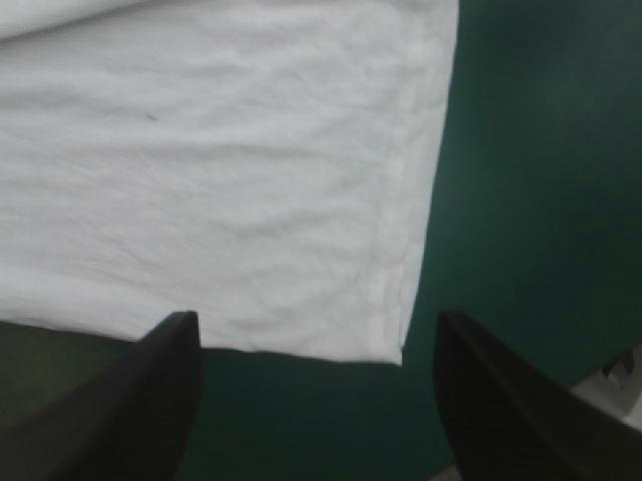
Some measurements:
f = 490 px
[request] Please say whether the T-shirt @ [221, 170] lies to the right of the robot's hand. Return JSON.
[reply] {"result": false}
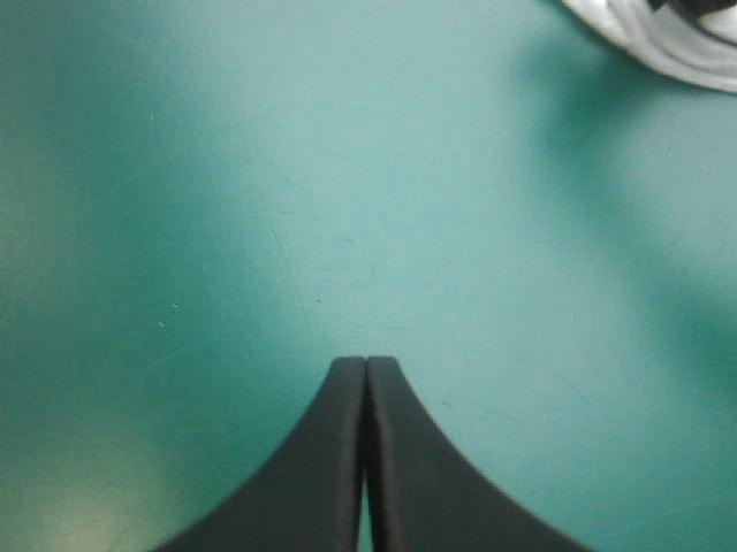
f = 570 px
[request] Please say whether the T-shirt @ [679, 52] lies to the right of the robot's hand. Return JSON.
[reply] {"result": true}
